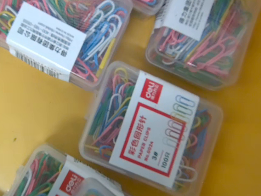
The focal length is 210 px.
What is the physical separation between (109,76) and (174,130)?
0.043m

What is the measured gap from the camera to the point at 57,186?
0.322 feet

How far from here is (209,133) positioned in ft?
0.400

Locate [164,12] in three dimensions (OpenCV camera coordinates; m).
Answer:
(0.018, -0.044, 0.122)

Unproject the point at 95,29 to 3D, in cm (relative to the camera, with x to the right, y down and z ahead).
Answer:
(-2.0, -3.4, 11.2)

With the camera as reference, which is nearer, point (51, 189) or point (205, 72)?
point (51, 189)

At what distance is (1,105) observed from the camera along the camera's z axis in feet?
0.387

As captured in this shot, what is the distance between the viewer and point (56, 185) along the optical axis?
0.322ft

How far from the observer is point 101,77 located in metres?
0.110

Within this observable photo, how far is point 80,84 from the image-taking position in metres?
0.113

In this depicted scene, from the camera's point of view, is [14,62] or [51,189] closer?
[51,189]

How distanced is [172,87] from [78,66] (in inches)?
1.99

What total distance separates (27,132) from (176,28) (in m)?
0.103

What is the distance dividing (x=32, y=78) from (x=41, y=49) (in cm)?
2.7

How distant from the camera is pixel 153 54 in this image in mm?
123

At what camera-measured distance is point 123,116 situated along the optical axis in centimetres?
11.1

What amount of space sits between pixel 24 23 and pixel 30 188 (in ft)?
0.258

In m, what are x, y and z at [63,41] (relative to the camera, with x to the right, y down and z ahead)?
(-0.035, -0.028, 0.106)

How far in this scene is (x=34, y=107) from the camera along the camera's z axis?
122mm

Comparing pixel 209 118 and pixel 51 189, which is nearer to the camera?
pixel 51 189
